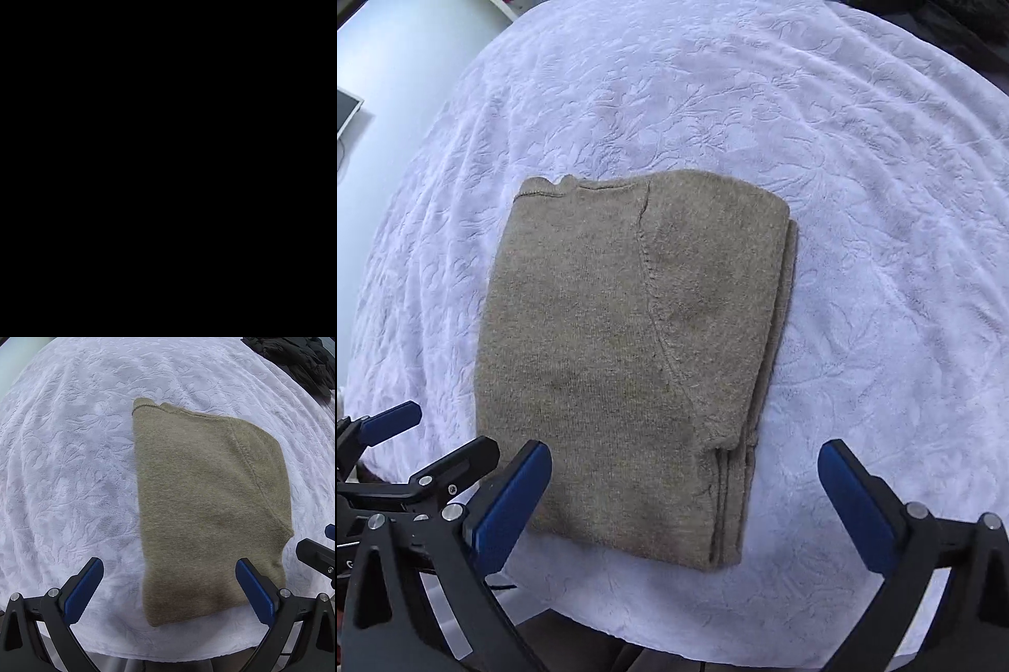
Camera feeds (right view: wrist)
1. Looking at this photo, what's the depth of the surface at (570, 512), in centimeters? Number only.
17
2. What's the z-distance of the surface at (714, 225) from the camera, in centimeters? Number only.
19
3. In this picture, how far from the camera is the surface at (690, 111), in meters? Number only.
0.24
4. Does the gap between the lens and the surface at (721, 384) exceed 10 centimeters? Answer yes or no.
Yes.
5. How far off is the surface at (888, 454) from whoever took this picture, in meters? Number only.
0.15
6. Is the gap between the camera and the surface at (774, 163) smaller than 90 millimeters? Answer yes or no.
No.
